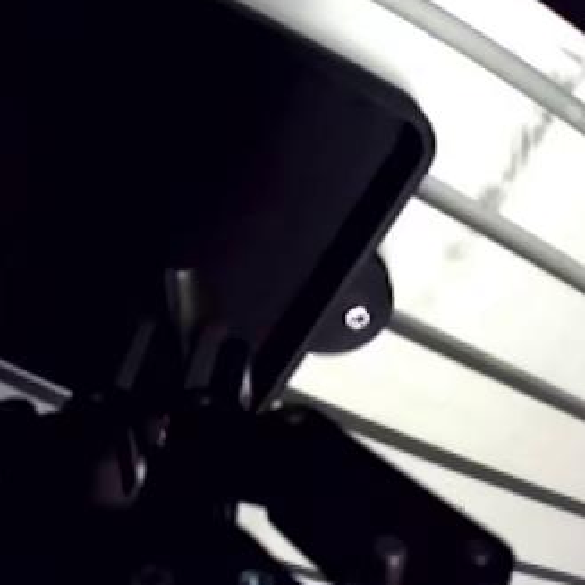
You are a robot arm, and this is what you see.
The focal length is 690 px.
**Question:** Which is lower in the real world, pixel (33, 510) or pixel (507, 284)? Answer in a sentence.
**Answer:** Pixel (507, 284) is lower.

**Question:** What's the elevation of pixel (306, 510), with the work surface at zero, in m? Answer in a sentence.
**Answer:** It's 0.126m up.

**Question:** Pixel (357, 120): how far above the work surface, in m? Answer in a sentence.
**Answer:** It's 0.000m up.

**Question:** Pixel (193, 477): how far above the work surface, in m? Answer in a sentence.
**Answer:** It's 0.130m up.

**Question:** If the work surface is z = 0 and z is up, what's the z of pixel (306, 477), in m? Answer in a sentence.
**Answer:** Its height is 0.124m.

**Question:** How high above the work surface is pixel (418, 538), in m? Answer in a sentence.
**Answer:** Its height is 0.144m.

